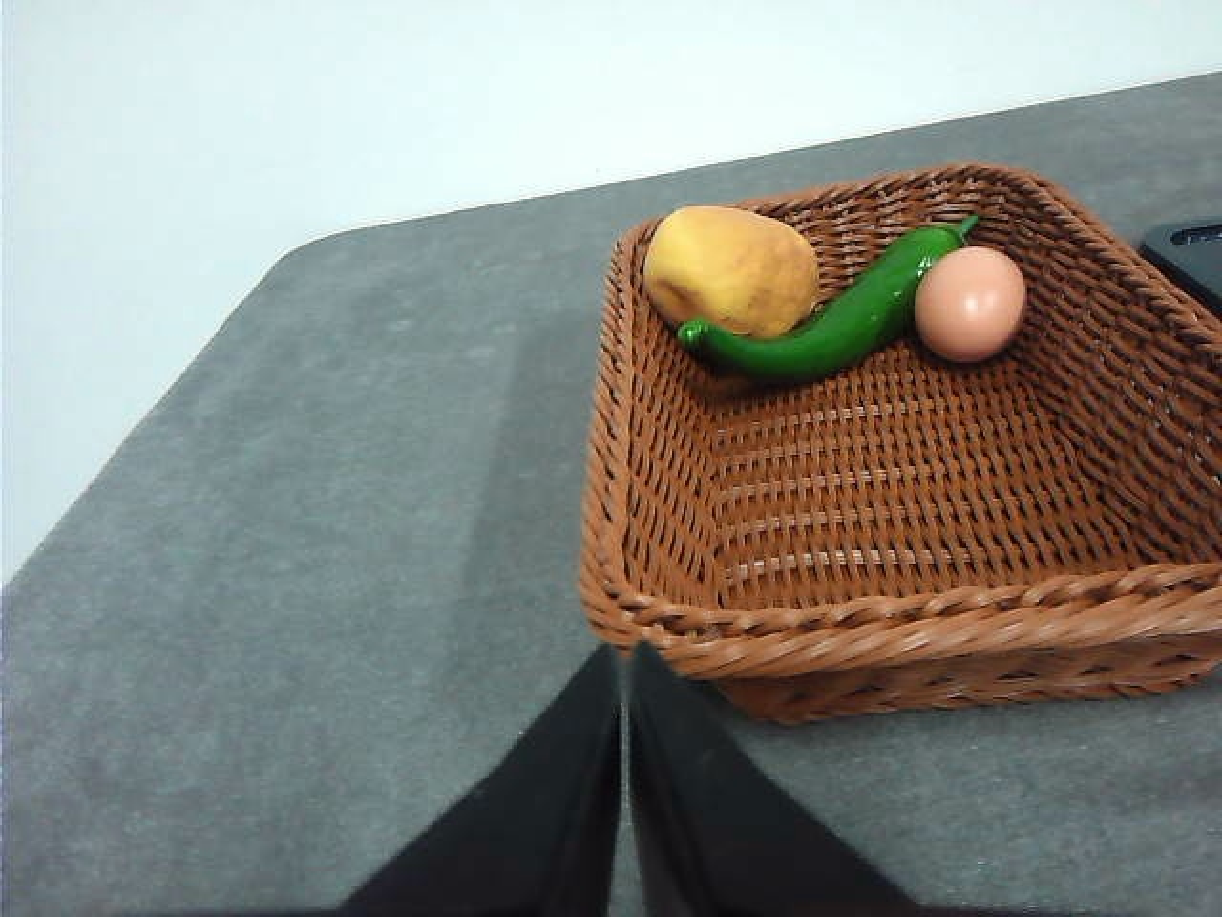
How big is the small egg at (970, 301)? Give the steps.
True span ~ 5.0 cm
Edges: (970, 247), (970, 362)
Span in the image = 362 - 247 = 115 px
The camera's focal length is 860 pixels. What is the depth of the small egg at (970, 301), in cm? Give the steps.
Distance from the camera = focal length * true span / span in the image = 860 * 5.0 / 115 = 37.4 cm
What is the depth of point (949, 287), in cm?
35.3
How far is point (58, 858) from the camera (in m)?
0.252
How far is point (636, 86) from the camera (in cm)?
67.2
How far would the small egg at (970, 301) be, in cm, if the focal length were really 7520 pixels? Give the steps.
Distance from the camera = focal length * true span / span in the image = 7520 * 5.0 / 115 = 327.0 cm
